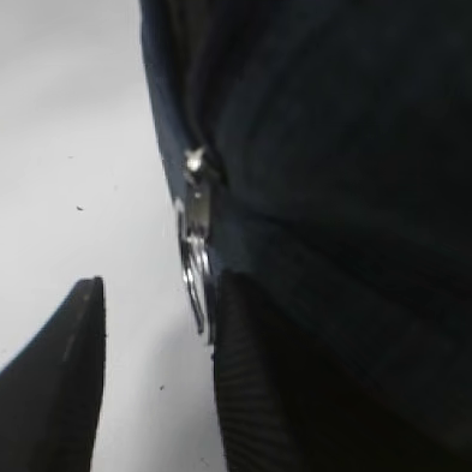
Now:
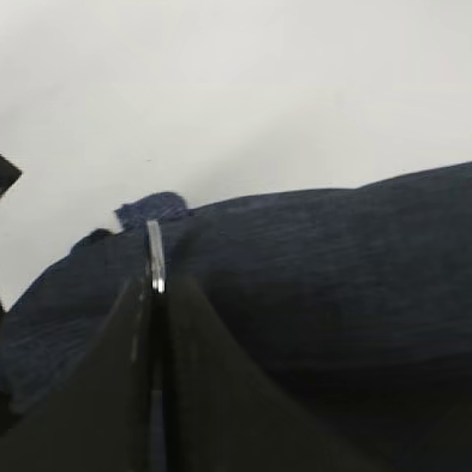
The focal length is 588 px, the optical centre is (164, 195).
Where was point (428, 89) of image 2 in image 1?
out of view
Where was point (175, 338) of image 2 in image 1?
on the gripper
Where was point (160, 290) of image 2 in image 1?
on the gripper
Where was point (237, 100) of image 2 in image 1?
out of view
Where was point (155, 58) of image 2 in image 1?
out of view
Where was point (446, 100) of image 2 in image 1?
out of view
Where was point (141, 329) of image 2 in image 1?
on the gripper
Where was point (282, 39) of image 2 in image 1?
out of view
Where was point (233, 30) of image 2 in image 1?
out of view
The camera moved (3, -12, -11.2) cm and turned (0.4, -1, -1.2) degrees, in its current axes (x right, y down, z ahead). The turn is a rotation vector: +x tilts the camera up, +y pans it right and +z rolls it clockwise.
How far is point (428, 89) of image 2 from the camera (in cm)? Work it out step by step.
In image 1: out of view, so can't triangulate
Estimated depth ≈ 44.0 cm
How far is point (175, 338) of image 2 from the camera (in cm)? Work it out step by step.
In image 1: it moves with the camera, so can't triangulate
Estimated depth ≈ 9.3 cm
